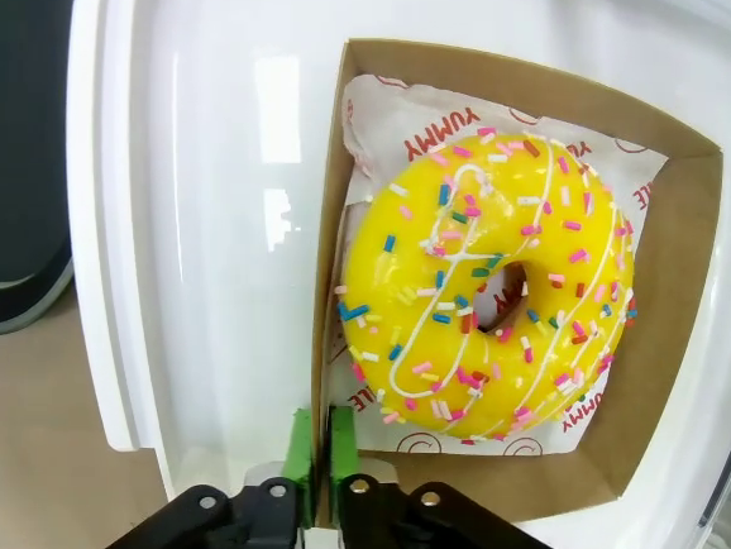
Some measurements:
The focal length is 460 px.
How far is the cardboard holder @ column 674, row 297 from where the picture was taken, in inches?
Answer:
Roughly 5.4 in.
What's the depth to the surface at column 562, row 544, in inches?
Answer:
Estimated at 7.5 in.
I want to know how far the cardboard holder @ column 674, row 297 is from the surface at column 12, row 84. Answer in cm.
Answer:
It's about 25.0 cm.
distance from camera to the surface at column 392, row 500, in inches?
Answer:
It's 3.9 in away.
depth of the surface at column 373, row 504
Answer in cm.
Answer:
The depth is 9.4 cm.
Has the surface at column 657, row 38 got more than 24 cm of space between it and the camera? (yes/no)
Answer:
no
